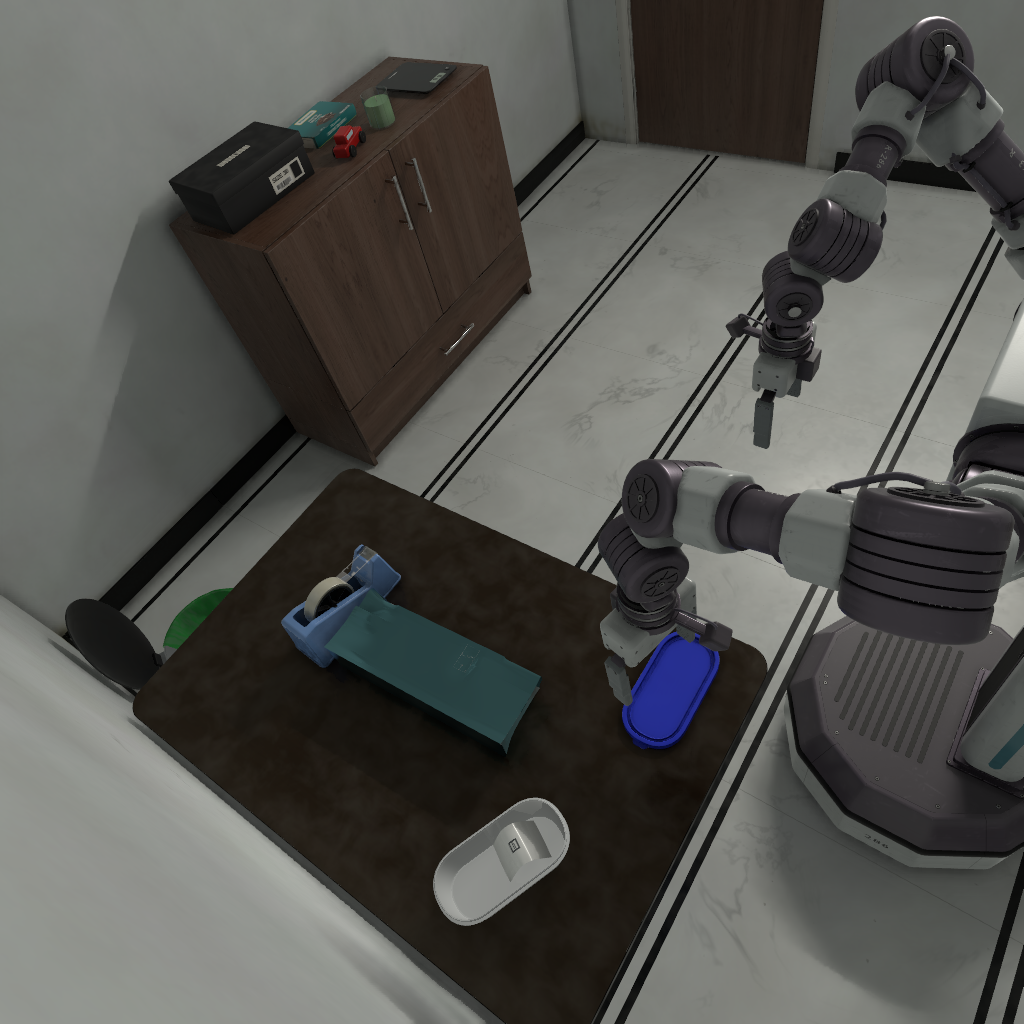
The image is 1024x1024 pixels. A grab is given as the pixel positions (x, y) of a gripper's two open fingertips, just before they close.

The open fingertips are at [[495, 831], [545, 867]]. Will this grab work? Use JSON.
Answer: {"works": true}

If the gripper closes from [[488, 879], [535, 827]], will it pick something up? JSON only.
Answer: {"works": false, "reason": "slips"}

